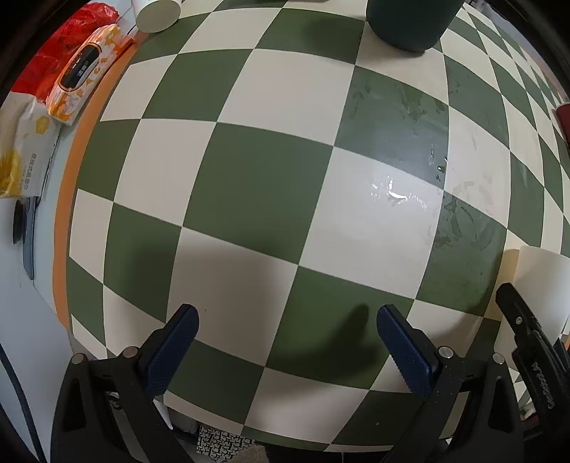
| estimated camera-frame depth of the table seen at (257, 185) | 12.3 centimetres |
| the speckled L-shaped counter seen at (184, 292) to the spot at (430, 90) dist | Not in view |
